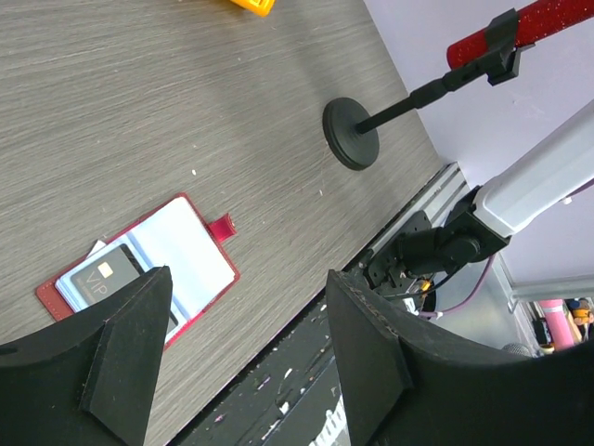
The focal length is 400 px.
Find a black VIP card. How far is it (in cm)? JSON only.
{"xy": [113, 271], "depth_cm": 32.6}
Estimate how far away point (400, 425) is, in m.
0.07
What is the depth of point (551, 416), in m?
0.04
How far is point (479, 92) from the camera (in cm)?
70.8
